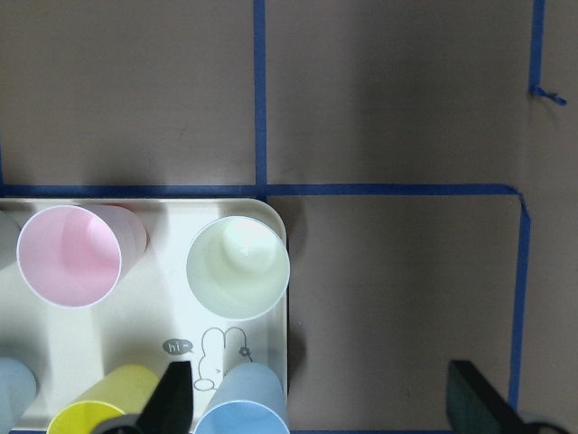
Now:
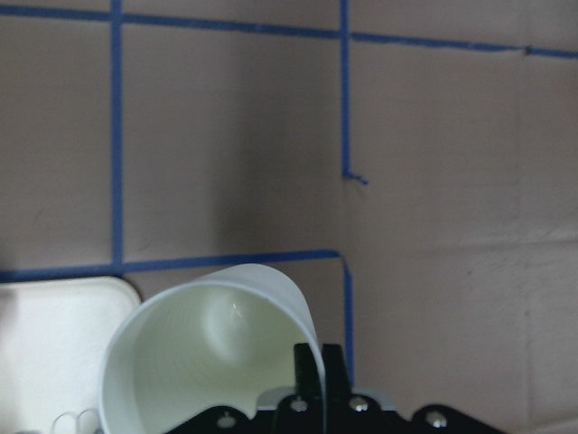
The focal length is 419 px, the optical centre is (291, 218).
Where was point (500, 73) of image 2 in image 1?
out of view
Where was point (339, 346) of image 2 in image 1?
on the gripper
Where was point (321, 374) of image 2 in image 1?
on the gripper
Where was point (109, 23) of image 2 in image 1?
out of view
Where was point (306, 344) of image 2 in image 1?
on the gripper
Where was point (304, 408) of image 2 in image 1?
on the gripper
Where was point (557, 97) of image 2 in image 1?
out of view
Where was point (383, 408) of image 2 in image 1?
on the gripper
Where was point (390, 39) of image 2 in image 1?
out of view
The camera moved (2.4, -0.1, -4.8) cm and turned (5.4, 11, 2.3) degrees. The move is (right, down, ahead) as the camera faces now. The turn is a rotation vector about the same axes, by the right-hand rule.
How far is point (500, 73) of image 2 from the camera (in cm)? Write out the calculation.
In image 1: out of view, so can't triangulate
Estimated depth ≈ 47.7 cm
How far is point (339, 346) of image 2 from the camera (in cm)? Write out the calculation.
In image 1: it moves with the camera, so can't triangulate
Estimated depth ≈ 15.3 cm
